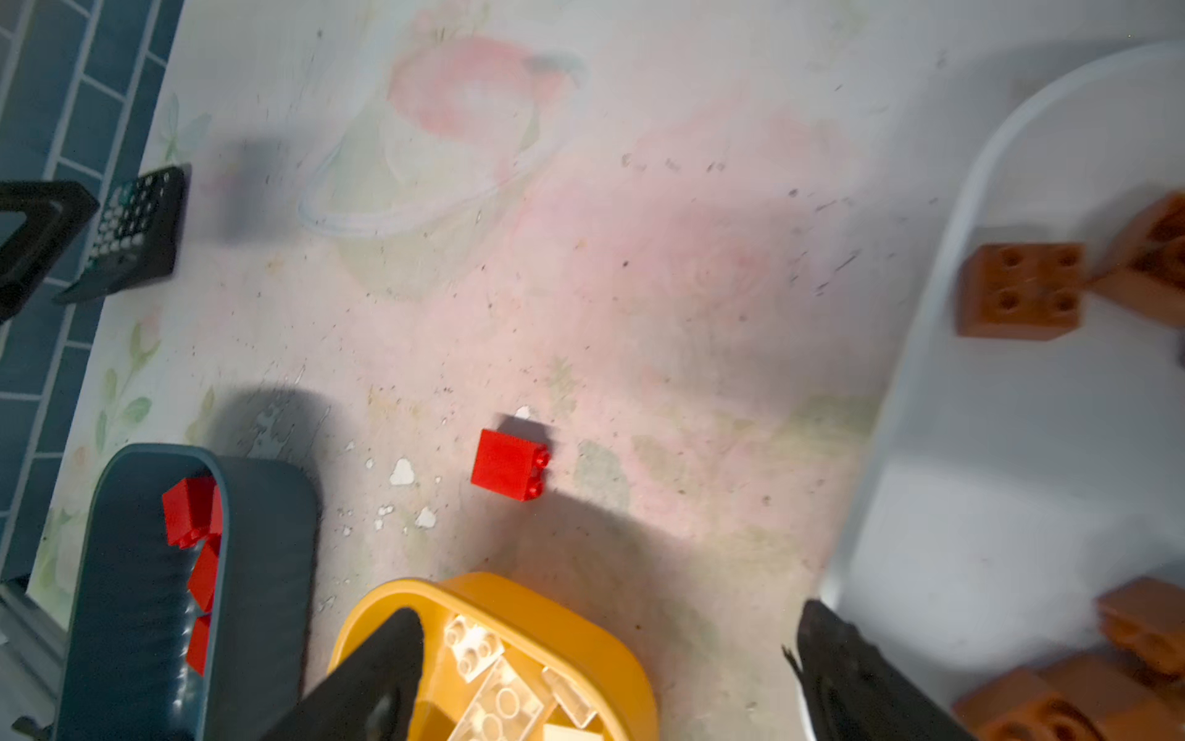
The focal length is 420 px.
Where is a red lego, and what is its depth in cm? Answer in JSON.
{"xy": [512, 461], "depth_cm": 24.1}
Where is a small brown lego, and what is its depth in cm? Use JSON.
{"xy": [1014, 708], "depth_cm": 15.2}
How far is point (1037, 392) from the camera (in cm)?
17.3
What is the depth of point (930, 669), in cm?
17.5
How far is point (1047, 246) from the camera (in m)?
0.17
